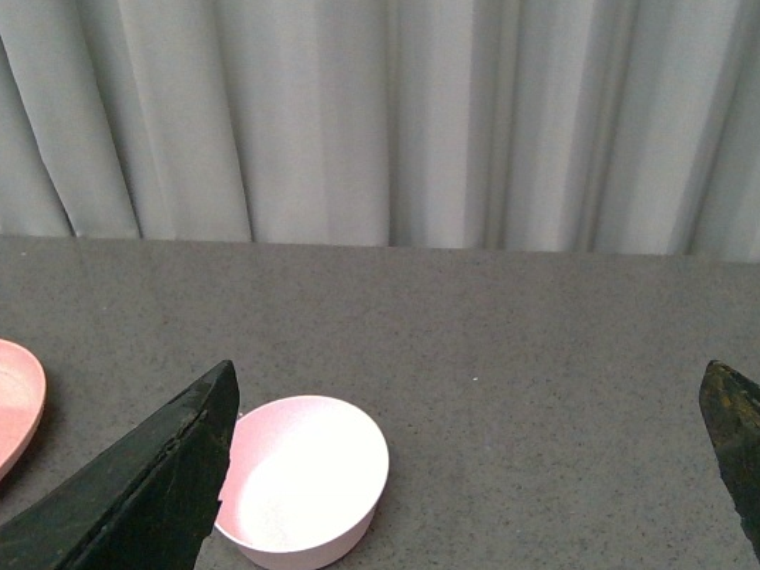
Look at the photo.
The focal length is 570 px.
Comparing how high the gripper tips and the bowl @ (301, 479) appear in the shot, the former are higher.
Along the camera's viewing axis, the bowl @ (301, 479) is 416 millimeters out.
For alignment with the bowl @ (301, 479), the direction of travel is left.
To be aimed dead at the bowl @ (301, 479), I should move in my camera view down.
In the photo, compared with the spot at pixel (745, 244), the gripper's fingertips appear lower.
